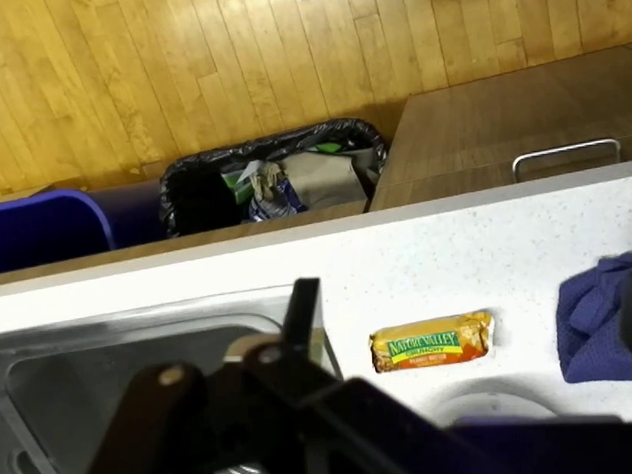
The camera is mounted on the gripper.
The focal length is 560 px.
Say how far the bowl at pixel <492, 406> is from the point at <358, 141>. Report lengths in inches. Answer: The distance of the bowl at pixel <492, 406> from the point at <358, 141> is about 19.8 in.
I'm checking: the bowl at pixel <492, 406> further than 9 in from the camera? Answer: Yes.
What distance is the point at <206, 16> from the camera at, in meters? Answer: The point at <206, 16> appears at a camera distance of 1.370 m.
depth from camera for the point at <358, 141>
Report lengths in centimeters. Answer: The distance from the camera to the point at <358, 141> is 89.9 cm.
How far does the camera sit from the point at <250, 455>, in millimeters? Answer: Looking through the camera, the point at <250, 455> is about 118 mm away.
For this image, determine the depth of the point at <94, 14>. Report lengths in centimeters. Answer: In this image, the depth of the point at <94, 14> is roughly 141.8 cm.
